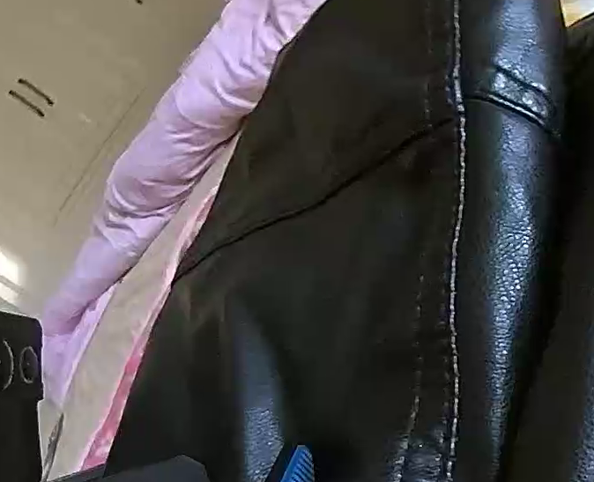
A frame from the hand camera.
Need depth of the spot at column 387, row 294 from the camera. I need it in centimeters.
Around 10.4 centimeters.

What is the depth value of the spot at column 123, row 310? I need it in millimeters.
927 millimeters.

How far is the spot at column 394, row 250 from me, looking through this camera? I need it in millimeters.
Somewhere near 106 millimeters.

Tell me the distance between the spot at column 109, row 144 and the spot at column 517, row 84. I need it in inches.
They're about 99.4 inches apart.

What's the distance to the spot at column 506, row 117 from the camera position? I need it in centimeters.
About 9.7 centimeters from the camera.

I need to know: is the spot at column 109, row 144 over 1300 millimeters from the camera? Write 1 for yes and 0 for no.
1

